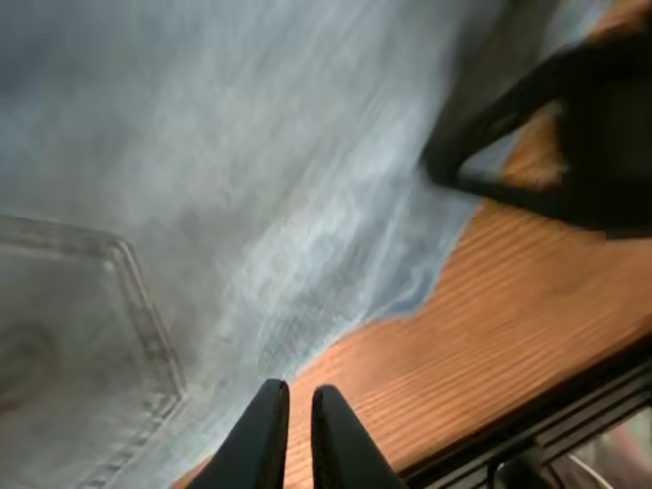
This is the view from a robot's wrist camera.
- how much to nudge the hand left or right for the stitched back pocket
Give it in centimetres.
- Left 13.0 cm
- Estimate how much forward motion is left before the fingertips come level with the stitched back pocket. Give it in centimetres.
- 8.3 cm
